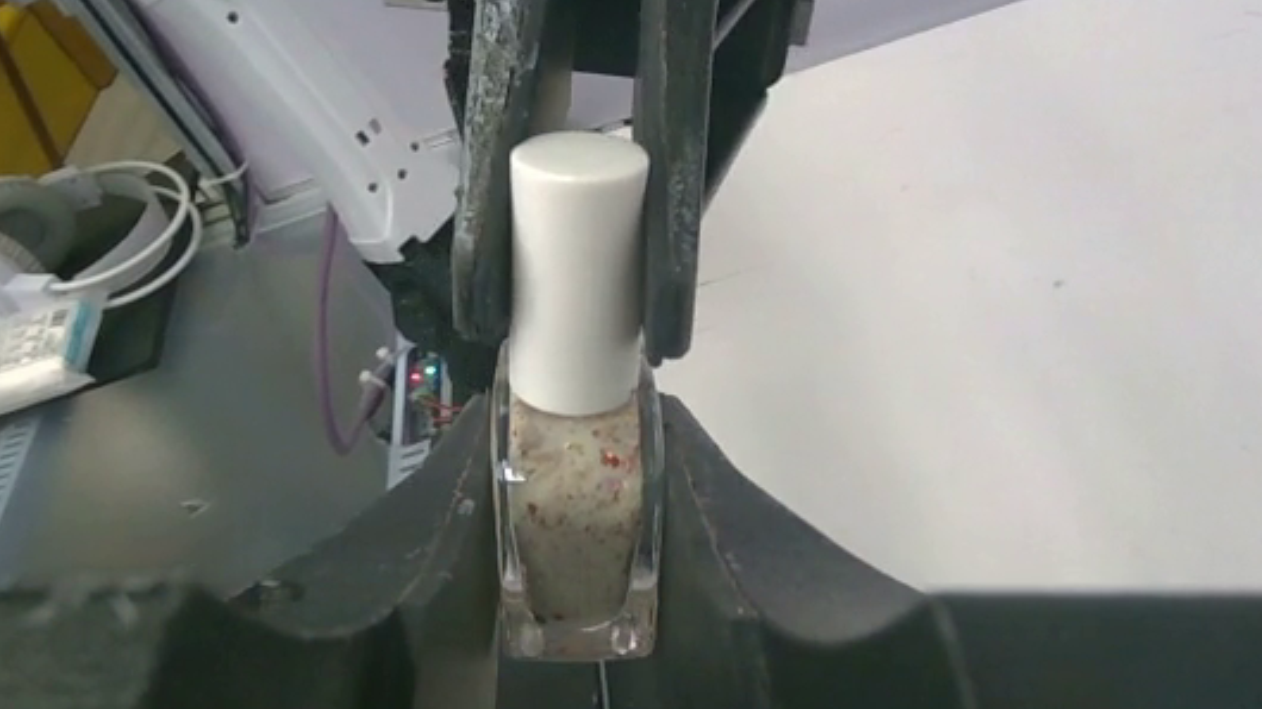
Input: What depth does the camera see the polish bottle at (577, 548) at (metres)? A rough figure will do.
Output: 0.11
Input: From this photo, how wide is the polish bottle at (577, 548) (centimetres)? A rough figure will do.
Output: 2
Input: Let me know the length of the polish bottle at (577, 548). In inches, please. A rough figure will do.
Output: 3
